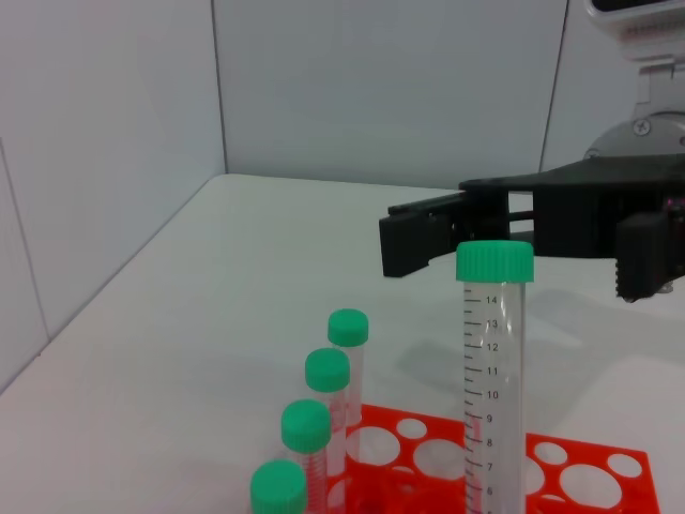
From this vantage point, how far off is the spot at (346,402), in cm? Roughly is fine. 32 cm
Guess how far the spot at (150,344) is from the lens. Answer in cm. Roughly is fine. 50 cm
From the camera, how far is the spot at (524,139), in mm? 745 mm
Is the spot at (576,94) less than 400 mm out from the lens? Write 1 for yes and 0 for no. 0
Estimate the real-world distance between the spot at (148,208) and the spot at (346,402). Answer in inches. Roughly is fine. 15 in
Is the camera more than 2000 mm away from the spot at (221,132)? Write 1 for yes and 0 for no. 0
